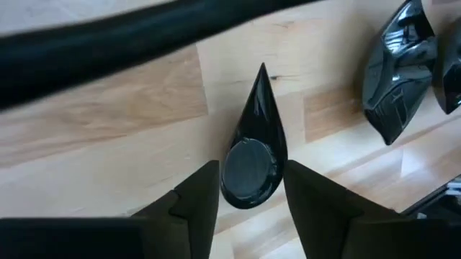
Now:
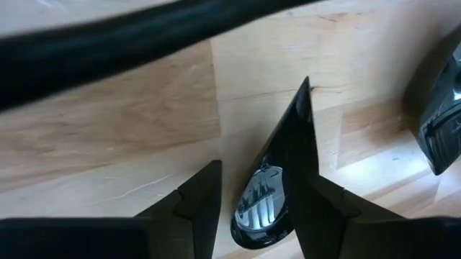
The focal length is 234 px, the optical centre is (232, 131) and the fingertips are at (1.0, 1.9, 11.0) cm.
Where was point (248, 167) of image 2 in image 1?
[230, 139]
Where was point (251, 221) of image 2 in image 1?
[238, 184]
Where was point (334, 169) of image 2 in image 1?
[304, 143]
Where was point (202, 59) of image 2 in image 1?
[191, 56]
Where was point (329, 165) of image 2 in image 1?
[299, 139]
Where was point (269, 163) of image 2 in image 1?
[247, 137]
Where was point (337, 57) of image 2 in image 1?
[292, 53]
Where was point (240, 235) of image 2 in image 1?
[230, 196]
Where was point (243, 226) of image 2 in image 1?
[231, 188]
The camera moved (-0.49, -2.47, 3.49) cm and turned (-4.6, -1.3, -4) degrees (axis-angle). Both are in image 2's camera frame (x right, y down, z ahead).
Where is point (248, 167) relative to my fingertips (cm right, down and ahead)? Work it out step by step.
Same point in image 1: (230, 139)
Lens distortion: small
With the camera's turn undone = (230, 139) rotated by (4.6, 1.3, 4) degrees = (235, 120)
Disparity in y = 120 - 167 = -47 px
Pixels from centre = 120 - 131 = -11 px
Depth = (focal length × move down - pixels from centre × move ahead) / disparity = (234 × (-2.47) - (-11) × 3.49) / (-47) = (-577.98 - (-38.39)) / (-47) = -539.59 / (-47) = 11.5 cm
Right of the camera = (x - centre x) × depth / focal length = (248 - 232) × 11.5 / 234 = 0.8 cm
Down from the camera = (y - centre y) × depth / focal length = (167 - 131) × 11.5 / 234 = 1.8 cm
From the fingertips = (right, down, depth) - fingertips = (0.8, 1.8, 11.5) - (1.0, 1.9, 11.0) = (-0.2, -0.1, 0.5) cm
Would closing now pinch that exact spot? maybe
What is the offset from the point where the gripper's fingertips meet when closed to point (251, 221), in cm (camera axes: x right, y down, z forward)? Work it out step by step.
Same point in image 1: (238, 184)
Lens distortion: small
With the camera's turn undone = (238, 184) rotated by (4.6, 1.3, 4) degrees = (240, 165)
Disparity in y = 165 - 221 = -56 px
Pixels from centre = 165 - 131 = 34 px
Depth = (focal length × move down - pixels from centre × move ahead) / disparity = (234 × (-2.47) - 34 × 3.49) / (-56) = (-577.98 - 118.66) / (-56) = -696.64 / (-56) = 12.4 cm
Right of the camera = (x - centre x) × depth / focal length = (251 - 232) × 12.4 / 234 = 1.0 cm
Down from the camera = (y - centre y) × depth / focal length = (221 - 131) × 12.4 / 234 = 4.8 cm
From the fingertips = (right, down, depth) - fingertips = (1.0, 4.8, 12.4) - (1.0, 1.9, 11.0) = (0.0, 2.9, 1.4) cm
Would closing now pinch that exact spot? no
